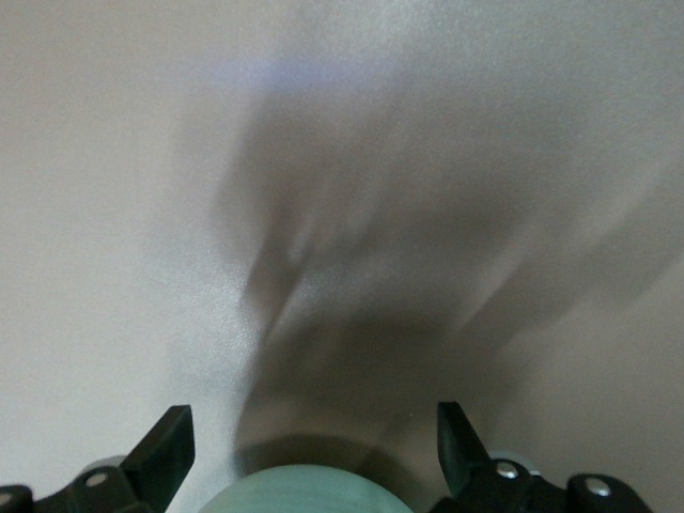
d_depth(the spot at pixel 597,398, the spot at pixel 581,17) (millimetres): 52
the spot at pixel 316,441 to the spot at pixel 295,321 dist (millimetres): 68
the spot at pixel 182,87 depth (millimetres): 132
